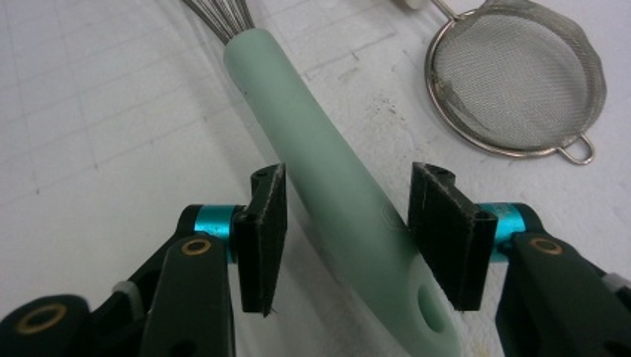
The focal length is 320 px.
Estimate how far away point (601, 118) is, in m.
0.129
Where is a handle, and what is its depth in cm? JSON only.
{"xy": [579, 161], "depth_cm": 12.2}
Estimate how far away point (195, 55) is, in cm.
15.0
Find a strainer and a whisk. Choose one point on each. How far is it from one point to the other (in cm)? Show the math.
Strainer: pixel (515, 78), depth ≈ 13.7 cm
Whisk: pixel (380, 264), depth ≈ 8.1 cm
Difference in the image plane ≈ 9.4 cm
Depth difference = 13.7 - 8.1 = 5.6 cm
Distance = sqrt(difference in the image plane^2 + depth difference^2) = sqrt(9.4^2 + 5.6^2) = 10.9 cm
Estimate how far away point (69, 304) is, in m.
0.051
